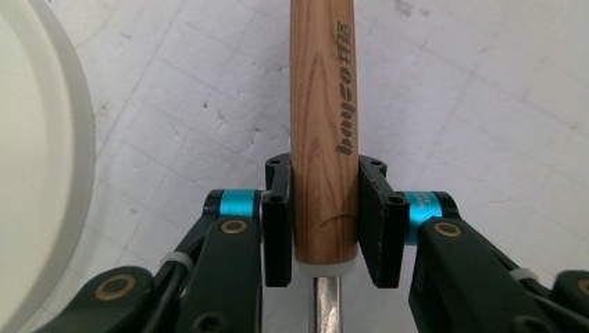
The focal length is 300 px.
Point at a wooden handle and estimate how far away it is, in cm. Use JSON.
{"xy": [324, 114], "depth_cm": 8.3}
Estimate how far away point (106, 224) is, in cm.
12.8
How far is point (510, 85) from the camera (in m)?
0.13
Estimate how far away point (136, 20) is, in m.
0.13
